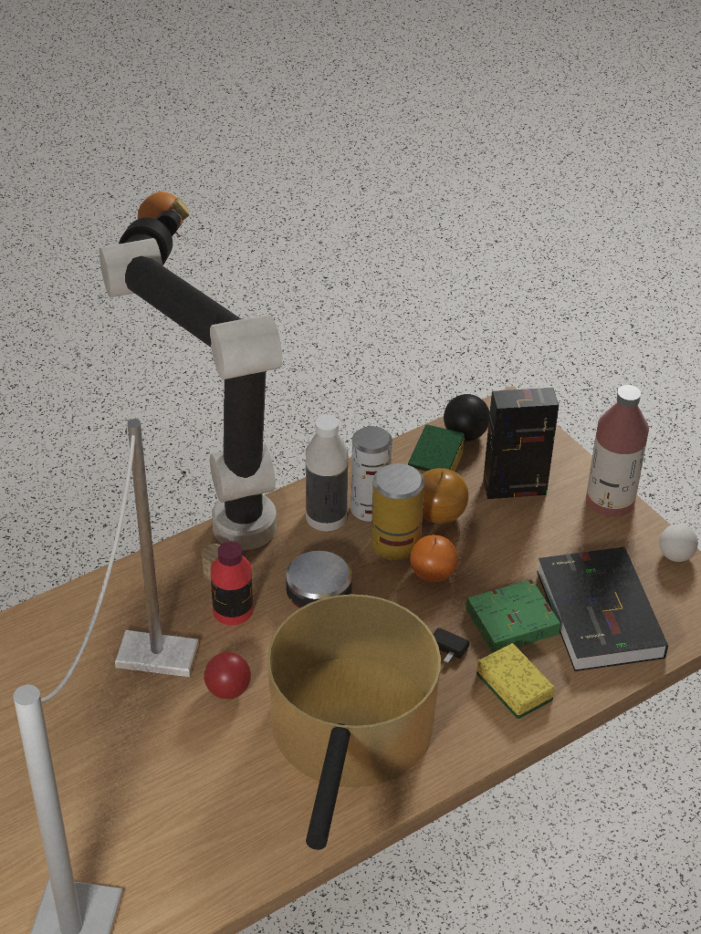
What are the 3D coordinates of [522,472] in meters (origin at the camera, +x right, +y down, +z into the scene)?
(0.234, 0.008, 2.189)

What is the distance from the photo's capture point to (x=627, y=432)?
2100 millimetres

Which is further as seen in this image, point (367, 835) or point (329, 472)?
point (329, 472)

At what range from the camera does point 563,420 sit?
3424 mm

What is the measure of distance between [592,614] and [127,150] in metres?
2.528

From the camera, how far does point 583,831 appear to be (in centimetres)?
267.1

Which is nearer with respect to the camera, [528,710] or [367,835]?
[367,835]

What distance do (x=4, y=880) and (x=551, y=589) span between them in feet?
2.501

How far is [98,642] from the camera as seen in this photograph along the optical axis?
2017mm

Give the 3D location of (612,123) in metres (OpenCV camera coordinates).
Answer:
(0.700, -0.919, 4.308)

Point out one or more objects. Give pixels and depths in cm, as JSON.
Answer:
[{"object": "bottle", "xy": [326, 476], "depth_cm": 209.8}, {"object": "pot", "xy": [353, 686], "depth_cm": 196.7}]

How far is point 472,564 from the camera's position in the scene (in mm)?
2126

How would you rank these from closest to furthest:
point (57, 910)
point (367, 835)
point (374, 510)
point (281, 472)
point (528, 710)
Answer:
point (57, 910)
point (367, 835)
point (528, 710)
point (374, 510)
point (281, 472)

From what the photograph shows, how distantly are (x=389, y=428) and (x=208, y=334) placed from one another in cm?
150.6

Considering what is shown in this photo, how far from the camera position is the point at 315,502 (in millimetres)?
2135

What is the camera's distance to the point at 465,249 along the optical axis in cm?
387.5

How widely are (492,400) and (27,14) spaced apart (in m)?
3.067

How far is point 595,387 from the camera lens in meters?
3.507
